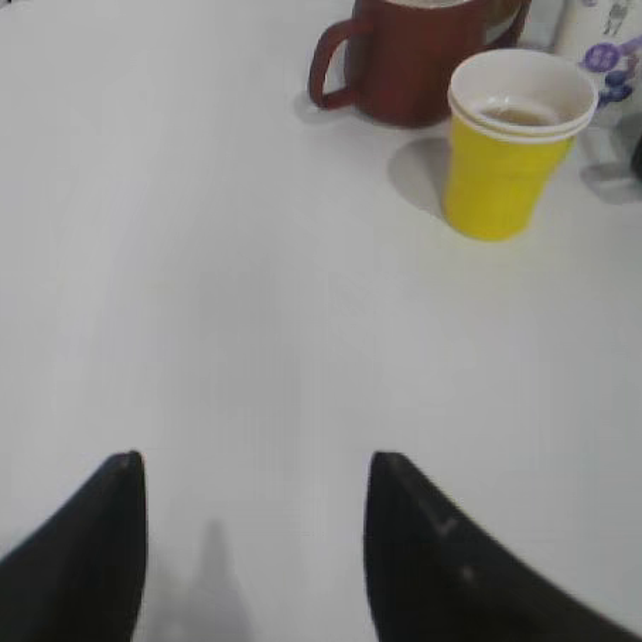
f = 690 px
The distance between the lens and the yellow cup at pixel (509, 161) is 35 centimeters.
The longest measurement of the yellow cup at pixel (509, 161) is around 10 centimeters.
